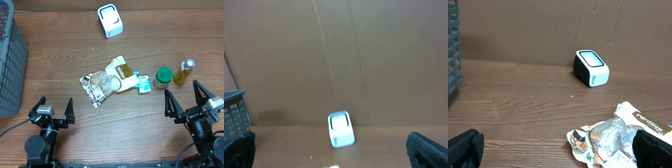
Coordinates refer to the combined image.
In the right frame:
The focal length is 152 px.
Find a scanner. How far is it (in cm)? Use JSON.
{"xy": [591, 68], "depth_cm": 49.4}
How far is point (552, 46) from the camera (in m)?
0.603
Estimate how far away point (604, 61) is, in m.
0.650
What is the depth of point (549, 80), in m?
0.520
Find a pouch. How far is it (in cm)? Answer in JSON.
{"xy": [622, 135], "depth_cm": 28.0}
